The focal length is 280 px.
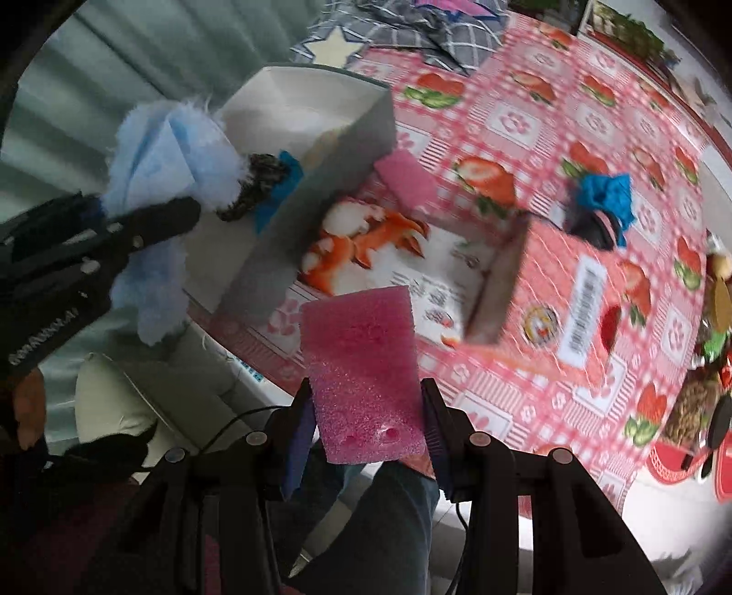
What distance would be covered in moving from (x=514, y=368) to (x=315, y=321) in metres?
0.241

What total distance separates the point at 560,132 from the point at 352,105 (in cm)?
29.6

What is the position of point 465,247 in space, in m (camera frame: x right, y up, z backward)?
(0.080, 0.054, -0.222)

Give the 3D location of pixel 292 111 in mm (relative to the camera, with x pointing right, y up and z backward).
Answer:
(-115, 302, -335)

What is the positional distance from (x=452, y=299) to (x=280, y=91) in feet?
1.248

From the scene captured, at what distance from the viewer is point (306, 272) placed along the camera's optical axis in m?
0.240

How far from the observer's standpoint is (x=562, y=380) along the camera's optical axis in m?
0.125

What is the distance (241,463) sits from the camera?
0.064 meters

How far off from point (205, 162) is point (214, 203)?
0.071 ft

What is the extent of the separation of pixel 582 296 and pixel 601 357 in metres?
0.037

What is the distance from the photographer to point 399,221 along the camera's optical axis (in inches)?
9.13

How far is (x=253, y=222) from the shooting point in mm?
322

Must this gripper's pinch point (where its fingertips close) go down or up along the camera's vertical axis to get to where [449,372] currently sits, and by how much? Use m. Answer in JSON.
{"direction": "down", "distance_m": 0.025}

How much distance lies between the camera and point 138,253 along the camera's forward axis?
0.101m

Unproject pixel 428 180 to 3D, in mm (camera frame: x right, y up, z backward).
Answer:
(64, 142, -276)

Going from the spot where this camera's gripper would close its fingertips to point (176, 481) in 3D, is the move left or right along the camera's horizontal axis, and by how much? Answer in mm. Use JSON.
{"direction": "left", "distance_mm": 54}

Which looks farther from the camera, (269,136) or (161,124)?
(269,136)

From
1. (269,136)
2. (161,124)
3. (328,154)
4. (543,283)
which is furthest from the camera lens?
(269,136)

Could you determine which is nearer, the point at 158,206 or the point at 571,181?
the point at 158,206

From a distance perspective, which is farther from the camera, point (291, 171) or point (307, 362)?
point (291, 171)

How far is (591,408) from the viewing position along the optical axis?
0.787 feet

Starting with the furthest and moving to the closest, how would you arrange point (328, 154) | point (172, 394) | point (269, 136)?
point (172, 394) → point (269, 136) → point (328, 154)

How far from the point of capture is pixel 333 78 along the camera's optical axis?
0.243 metres

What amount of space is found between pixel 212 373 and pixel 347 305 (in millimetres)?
1006

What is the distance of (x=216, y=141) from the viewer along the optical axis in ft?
0.305

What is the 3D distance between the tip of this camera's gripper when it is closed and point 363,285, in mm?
115

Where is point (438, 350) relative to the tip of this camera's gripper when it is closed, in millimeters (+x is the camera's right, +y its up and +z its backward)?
(69, -2, -150)
